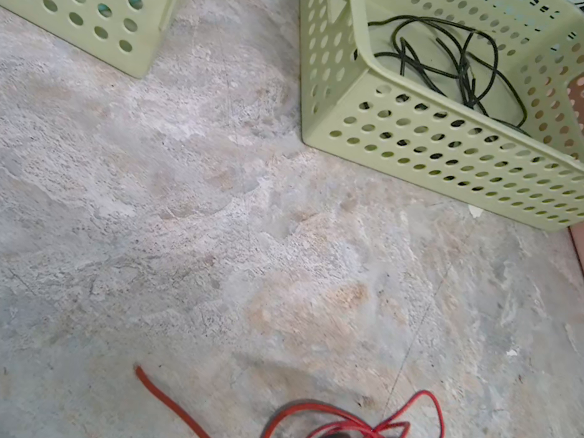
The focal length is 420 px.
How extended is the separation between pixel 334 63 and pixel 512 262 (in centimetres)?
22.2

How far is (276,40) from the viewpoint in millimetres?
334

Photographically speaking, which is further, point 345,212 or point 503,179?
point 503,179

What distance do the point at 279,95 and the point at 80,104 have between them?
14.3cm

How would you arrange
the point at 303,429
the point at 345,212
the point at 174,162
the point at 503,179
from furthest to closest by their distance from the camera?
the point at 503,179 → the point at 345,212 → the point at 174,162 → the point at 303,429

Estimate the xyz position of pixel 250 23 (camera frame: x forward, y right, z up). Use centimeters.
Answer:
(32.7, -3.5, 14.4)

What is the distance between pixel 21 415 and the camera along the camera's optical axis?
16.3 cm

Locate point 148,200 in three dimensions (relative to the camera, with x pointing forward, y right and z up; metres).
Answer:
(0.229, -0.082, 0.010)

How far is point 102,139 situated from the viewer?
0.228m

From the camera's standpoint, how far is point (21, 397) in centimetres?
16.5

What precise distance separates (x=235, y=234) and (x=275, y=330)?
5.7 centimetres

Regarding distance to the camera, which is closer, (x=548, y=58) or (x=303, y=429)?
(x=303, y=429)

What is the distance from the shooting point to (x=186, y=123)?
26.1 centimetres

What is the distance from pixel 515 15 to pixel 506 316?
28.8 cm

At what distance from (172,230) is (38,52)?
0.415 ft

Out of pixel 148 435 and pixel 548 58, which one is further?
pixel 548 58

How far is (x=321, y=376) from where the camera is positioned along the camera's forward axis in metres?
0.243

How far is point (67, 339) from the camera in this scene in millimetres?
182

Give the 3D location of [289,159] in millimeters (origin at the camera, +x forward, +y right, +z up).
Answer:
(294, -4, 38)

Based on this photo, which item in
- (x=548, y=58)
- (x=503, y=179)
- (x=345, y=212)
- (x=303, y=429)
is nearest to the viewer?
(x=303, y=429)

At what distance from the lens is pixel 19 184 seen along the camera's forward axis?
7.70 inches

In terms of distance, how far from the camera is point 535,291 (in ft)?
1.230

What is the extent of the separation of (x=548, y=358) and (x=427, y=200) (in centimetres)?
14.4
